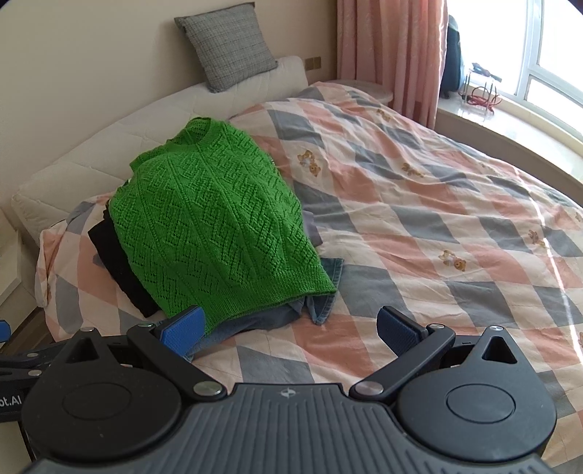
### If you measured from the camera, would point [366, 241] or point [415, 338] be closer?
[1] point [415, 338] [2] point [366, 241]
1

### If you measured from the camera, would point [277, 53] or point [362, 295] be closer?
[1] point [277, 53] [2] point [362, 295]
2

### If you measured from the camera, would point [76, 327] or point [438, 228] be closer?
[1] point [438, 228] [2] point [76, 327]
2

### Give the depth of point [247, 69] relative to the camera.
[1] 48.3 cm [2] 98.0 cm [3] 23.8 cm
2

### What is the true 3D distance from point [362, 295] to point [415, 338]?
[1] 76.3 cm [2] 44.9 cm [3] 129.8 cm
2

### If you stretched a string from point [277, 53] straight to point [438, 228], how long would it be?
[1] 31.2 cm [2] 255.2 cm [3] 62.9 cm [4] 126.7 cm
4

